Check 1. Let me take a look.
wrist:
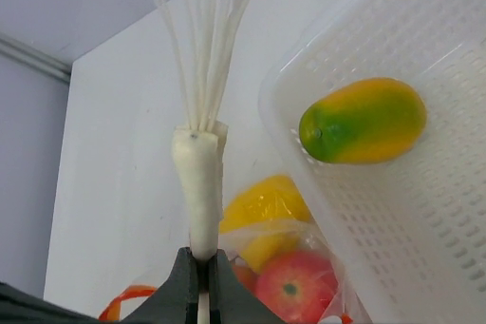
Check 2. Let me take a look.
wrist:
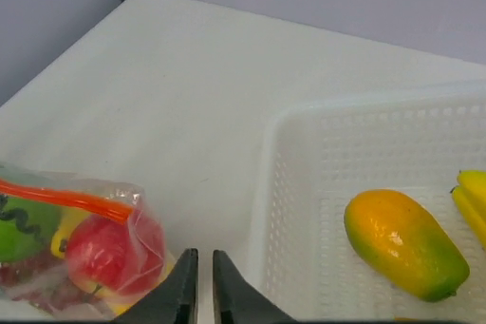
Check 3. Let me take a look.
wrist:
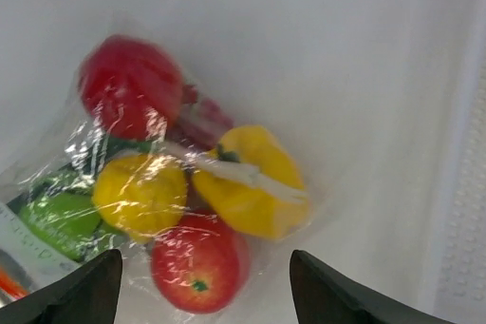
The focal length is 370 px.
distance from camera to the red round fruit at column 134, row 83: 10 in
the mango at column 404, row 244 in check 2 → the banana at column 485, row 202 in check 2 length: 3 in
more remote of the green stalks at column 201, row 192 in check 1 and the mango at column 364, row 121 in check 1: the mango
